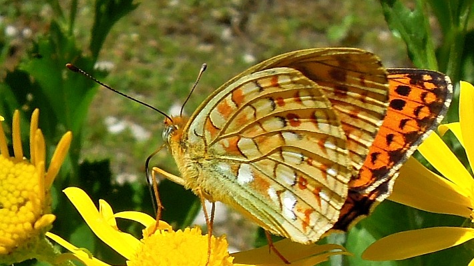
The surface at (x=411, y=124) and the surface at (x=21, y=165): distance? No need to be exact. Say it as you would aloud.
=> five centimetres
Camera distance of the orange butterfly at (x=307, y=138)? No need to be exact. Say it as you would aloud.
=> thirteen centimetres
What's the distance from my viewpoint to the surface at (x=411, y=124)? No need to be exact. Say it as you would aloud.
=> thirteen centimetres
Judging from the image, how far is the surface at (x=339, y=223) from the surface at (x=198, y=145)? No need to be exact. Say it as you would aloud.
=> two centimetres
I want to know how far the surface at (x=21, y=165) is from the camera. No need to be exact. Say it as you would aloud.
=> thirteen centimetres
Is distance camera to the surface at (x=339, y=223) smaller than 5.4 centimetres?
=> nope
Depth reading at the surface at (x=198, y=145)? No need to be exact. Say it as you would aloud.
=> fourteen centimetres
